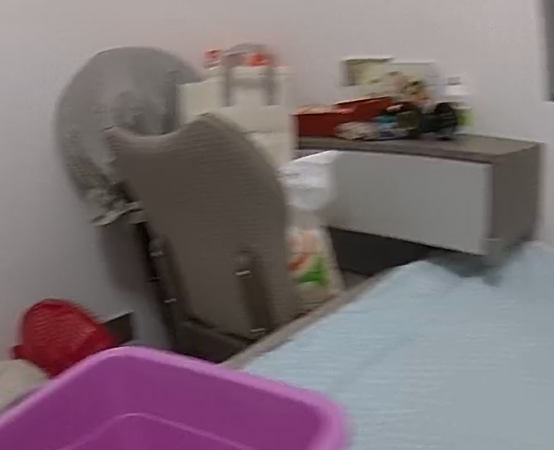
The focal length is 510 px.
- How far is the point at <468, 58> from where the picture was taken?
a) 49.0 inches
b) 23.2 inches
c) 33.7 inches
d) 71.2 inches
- a
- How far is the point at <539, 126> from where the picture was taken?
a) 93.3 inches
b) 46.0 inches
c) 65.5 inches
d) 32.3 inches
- b
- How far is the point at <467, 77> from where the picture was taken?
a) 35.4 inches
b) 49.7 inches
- b
